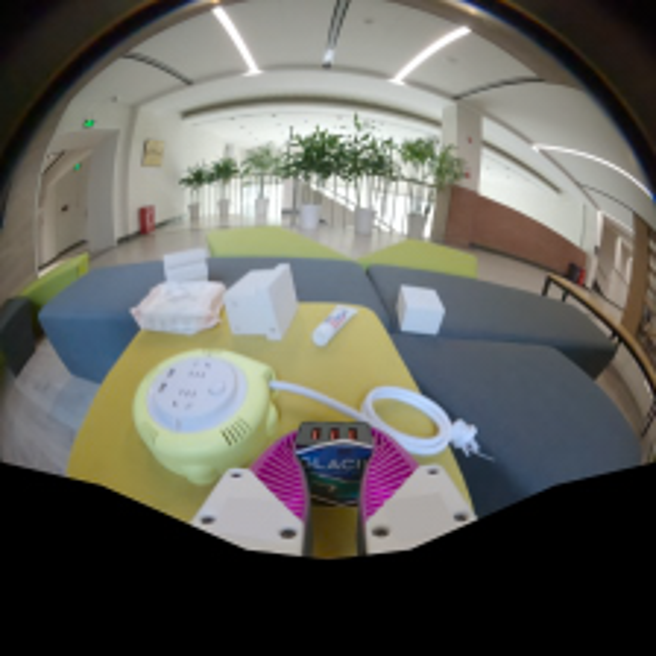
<question>Depth to pixel (423,259), please. Use meters. Tell me briefly.</question>
<answer>It's about 1.09 metres away.</answer>
<question>What's the camera's distance to pixel (311,388)? Use meters. Tell me briefly.</question>
<answer>The camera is 0.27 metres from pixel (311,388).</answer>
<question>Which is further off, pixel (235,142) or pixel (306,165)? Tell me briefly.</question>
<answer>Looks like pixel (235,142).</answer>
<question>Estimate the distance from the camera to pixel (449,127). Use meters. Tell me briefly.</question>
<answer>Its depth is about 3.18 metres.</answer>
<question>What depth does the camera see pixel (200,212) at? Use meters. Tell me briefly.</question>
<answer>It's about 5.21 metres away.</answer>
<question>Give me the range from the camera to pixel (177,218). Use meters. Tell me briefly.</question>
<answer>Looks like 4.98 metres.</answer>
